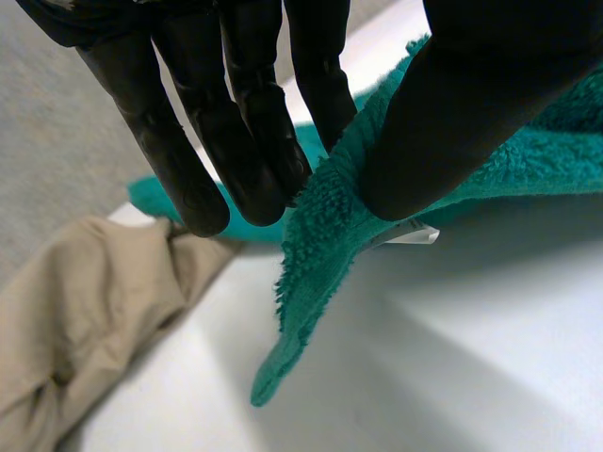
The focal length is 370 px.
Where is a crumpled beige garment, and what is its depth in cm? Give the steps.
Pixel: (85, 320)
Edge pixels: (31, 259), (131, 357)
Apparent span = √((131 - 31)² + (357 - 259)²) = 140 px
Real span ≈ 8.8 cm
Depth = focal length · real span / apparent span = 370 · 8.8 / 140 = 23.3 cm
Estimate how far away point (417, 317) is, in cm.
16.9
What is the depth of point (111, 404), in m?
0.228
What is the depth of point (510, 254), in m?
0.170
